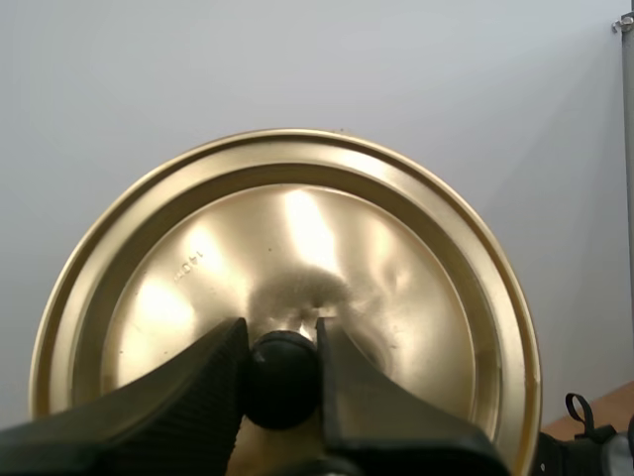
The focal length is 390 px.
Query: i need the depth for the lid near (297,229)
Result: It's about 14.6 cm away.
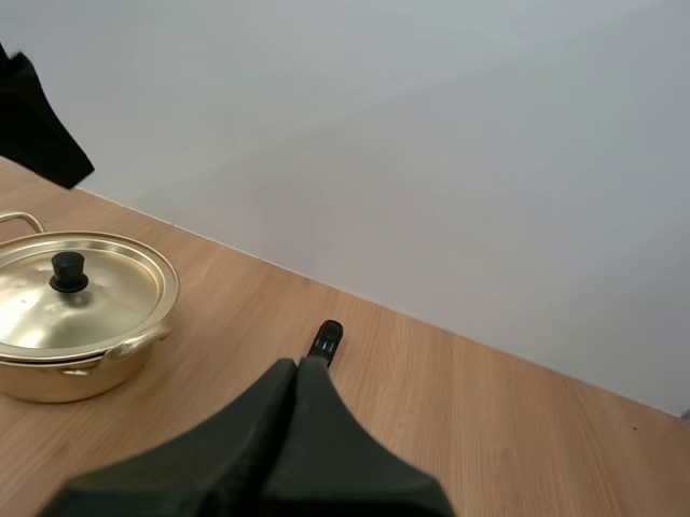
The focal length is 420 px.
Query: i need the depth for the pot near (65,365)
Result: It's about 29.9 cm away.
